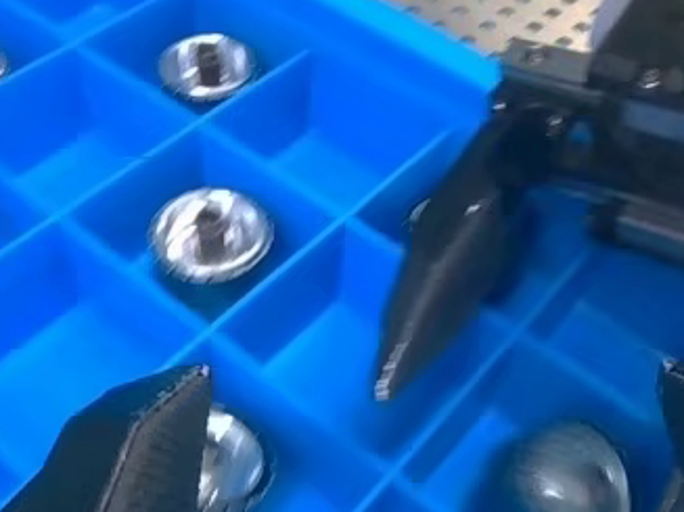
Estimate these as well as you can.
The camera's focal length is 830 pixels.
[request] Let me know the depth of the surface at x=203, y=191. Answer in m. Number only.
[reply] 0.245
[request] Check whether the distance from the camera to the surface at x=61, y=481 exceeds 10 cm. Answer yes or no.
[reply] no
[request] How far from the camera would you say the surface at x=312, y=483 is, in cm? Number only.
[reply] 20.6
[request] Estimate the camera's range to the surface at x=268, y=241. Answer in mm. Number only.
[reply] 237
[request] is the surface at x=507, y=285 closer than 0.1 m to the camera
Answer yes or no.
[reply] no
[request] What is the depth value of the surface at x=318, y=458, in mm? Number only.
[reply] 198
